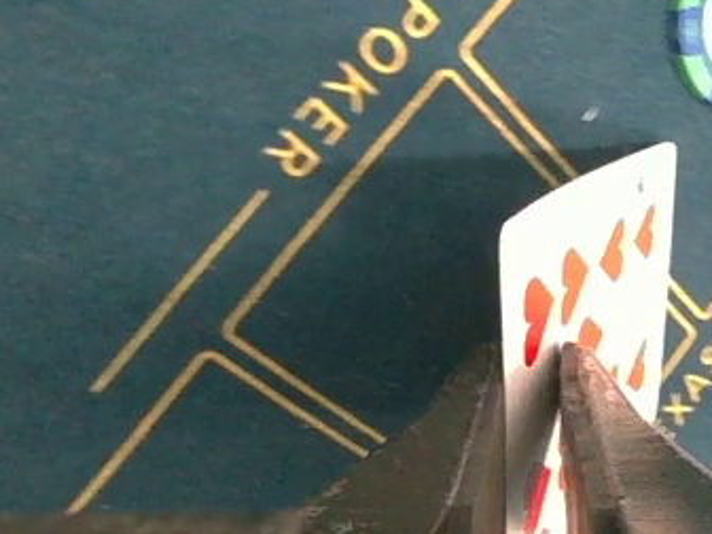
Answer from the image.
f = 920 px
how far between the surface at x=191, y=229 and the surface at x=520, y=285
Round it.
Around 6 cm.

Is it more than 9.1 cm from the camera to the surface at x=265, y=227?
yes

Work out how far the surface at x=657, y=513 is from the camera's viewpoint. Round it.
Somewhere near 8 cm.

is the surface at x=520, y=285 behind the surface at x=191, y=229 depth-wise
no

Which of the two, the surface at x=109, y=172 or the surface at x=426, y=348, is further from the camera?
I think the surface at x=426, y=348.

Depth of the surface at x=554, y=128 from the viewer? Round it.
The depth is 17 cm.

